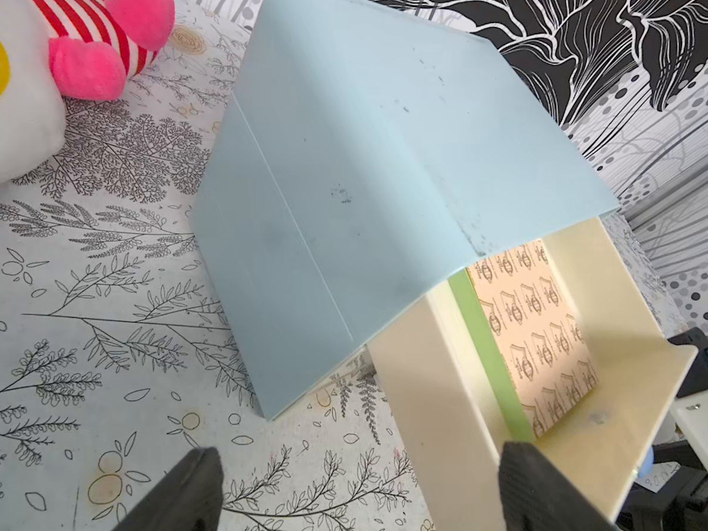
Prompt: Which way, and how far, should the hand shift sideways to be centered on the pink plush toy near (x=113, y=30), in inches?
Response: 5.9 in to the left

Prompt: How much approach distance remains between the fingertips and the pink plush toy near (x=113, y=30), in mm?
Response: approx. 215 mm

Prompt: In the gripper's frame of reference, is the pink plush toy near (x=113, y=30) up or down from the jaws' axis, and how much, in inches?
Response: 3.3 in up

